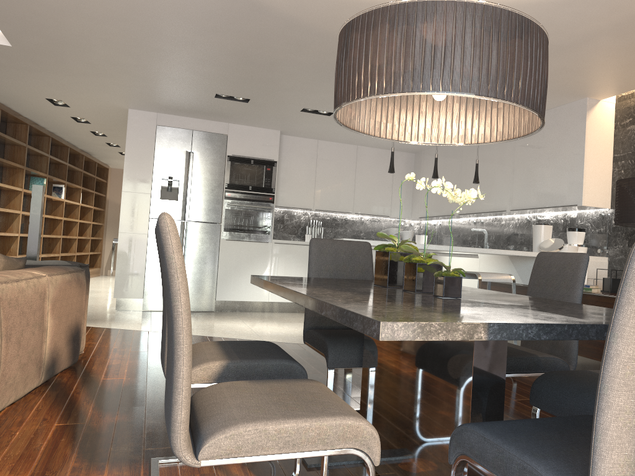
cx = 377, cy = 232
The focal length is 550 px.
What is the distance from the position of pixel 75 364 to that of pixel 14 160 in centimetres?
536

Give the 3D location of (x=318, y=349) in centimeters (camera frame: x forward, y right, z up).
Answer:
(265, -29, -57)

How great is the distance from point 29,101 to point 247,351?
634cm

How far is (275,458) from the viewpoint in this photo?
4.24ft

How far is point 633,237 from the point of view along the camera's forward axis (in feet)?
16.4

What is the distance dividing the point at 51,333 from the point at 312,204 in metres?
4.96

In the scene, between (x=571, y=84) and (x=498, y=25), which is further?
(x=571, y=84)

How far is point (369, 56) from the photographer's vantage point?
5.94ft

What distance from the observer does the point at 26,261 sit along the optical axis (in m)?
3.83

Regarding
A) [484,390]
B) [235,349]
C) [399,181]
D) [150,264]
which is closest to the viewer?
[484,390]

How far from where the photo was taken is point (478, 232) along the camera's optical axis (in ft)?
24.0

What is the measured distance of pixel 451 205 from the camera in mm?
7397

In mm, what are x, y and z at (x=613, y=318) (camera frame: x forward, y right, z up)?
(983, 425, -154)

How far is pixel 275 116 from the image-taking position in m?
6.72

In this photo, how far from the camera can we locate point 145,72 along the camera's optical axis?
5.25m

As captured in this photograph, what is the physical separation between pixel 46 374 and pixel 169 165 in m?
4.22

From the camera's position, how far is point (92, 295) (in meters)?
8.14

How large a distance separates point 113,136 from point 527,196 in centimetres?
655

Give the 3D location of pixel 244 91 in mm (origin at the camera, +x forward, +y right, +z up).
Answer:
(5691, -1384, 1473)

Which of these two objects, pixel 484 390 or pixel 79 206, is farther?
pixel 79 206

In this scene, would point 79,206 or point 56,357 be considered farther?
point 79,206

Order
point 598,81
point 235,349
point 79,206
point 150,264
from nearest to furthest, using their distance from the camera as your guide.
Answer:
1. point 235,349
2. point 598,81
3. point 150,264
4. point 79,206

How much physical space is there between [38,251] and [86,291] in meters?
0.72
